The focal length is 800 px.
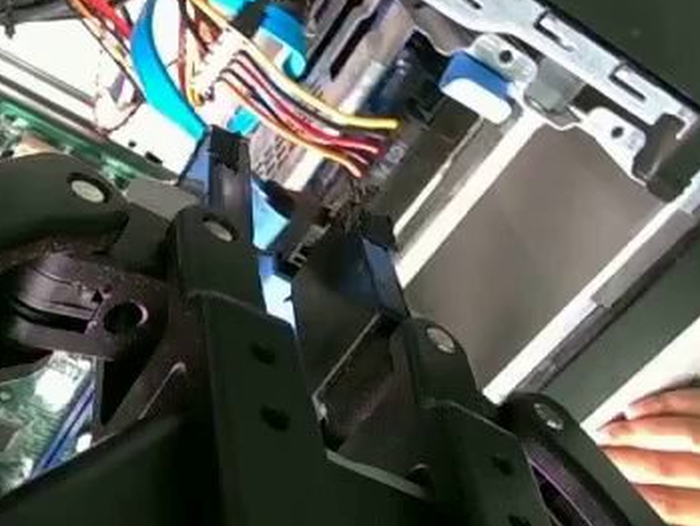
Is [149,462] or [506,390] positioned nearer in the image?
[149,462]

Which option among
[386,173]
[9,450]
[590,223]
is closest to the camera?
[386,173]

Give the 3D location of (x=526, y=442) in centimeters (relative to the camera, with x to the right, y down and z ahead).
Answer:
(2.6, 2.6, 12.1)

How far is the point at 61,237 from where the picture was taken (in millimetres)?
97

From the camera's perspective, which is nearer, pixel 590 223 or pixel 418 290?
pixel 590 223

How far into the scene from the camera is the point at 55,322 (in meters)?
0.10

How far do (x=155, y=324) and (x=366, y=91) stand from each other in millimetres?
110

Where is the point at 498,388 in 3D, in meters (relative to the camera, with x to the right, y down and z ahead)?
(0.041, 0.036, 0.233)

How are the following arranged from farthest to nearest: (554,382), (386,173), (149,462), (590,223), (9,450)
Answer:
(9,450), (590,223), (554,382), (386,173), (149,462)

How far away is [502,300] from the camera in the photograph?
0.930 ft

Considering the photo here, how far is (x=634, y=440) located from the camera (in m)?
0.47

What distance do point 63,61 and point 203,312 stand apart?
0.27m

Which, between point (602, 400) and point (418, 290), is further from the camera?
point (418, 290)

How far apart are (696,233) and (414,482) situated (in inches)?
5.25

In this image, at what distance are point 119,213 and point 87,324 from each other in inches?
0.63

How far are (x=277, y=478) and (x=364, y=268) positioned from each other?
0.223 ft

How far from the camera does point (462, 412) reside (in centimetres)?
10.3

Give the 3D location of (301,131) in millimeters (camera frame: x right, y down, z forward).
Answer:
(-12, -32, 194)

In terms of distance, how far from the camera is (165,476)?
7.7 cm

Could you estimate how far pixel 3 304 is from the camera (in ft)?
0.32

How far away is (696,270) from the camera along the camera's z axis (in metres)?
0.21

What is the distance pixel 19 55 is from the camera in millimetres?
320

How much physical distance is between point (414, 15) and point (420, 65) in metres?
0.01
